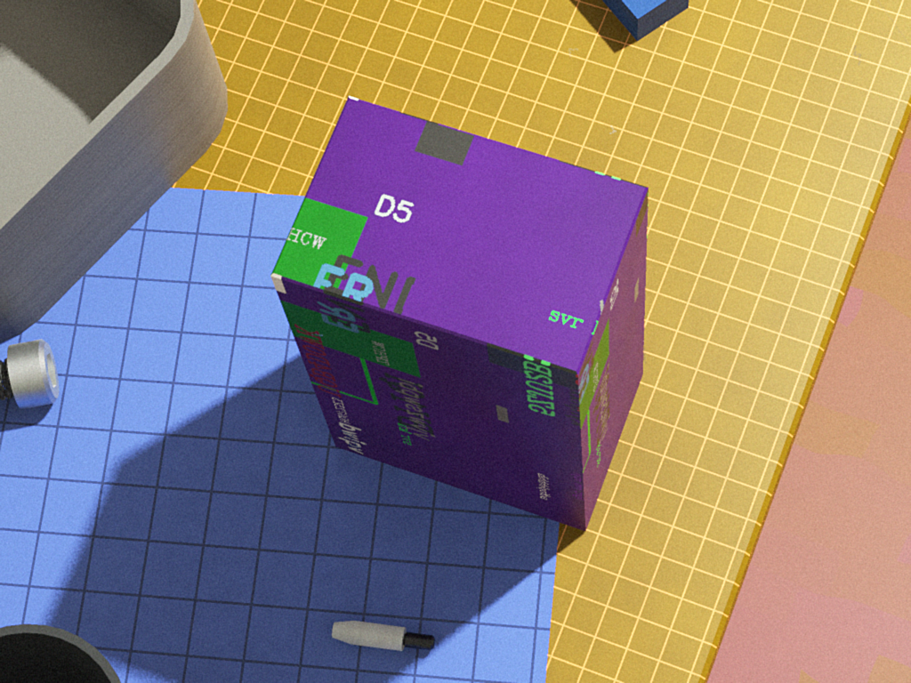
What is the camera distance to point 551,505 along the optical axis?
0.773 meters

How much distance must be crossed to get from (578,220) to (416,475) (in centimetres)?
17.8

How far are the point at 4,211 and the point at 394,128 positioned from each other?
6.90 inches

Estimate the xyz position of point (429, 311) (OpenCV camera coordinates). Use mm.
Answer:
(-8, -9, 646)

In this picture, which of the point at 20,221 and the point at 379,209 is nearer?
the point at 379,209

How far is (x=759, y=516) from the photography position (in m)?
0.787

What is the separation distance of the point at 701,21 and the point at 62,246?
0.882ft

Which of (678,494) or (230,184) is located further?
(230,184)

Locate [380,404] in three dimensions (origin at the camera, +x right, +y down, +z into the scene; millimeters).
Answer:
(-26, 21, 736)

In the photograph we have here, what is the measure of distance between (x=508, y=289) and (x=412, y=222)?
3.7 centimetres

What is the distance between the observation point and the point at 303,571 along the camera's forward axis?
2.594ft

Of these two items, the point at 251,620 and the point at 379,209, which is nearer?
the point at 379,209

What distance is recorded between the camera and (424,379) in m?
0.693

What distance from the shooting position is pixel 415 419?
2.419ft

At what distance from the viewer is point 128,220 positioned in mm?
841

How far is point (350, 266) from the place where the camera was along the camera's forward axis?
2.145ft

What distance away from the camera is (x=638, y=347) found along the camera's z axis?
0.765 meters
